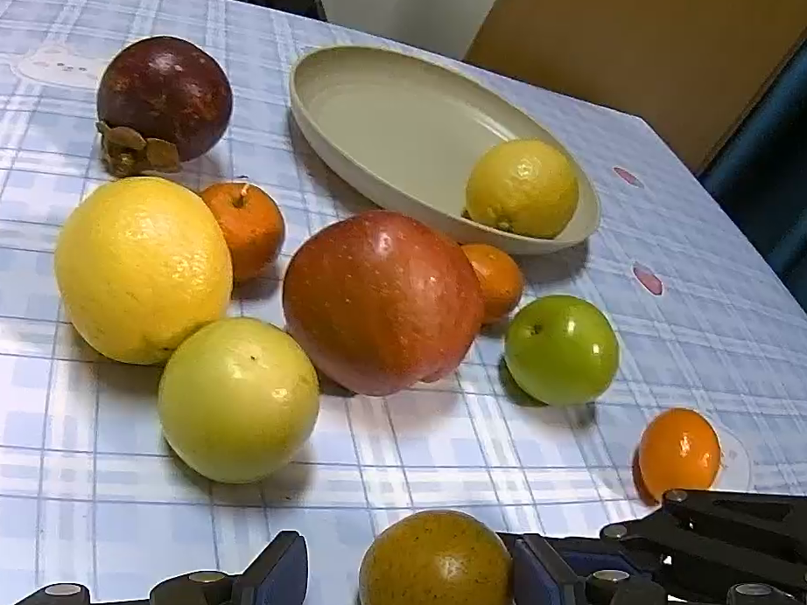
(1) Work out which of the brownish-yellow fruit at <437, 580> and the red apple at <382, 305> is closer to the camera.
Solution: That would be the brownish-yellow fruit.
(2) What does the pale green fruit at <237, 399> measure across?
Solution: It measures about 4.6 cm.
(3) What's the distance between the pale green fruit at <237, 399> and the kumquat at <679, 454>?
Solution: Roughly 17.9 cm.
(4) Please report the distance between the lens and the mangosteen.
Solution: Its depth is about 22.7 cm.
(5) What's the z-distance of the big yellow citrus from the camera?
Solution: Depth: 16.7 cm.
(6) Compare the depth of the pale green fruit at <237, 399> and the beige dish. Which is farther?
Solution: The beige dish, I'd say.
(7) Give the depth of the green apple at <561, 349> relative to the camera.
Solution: I'd say 24.9 cm.
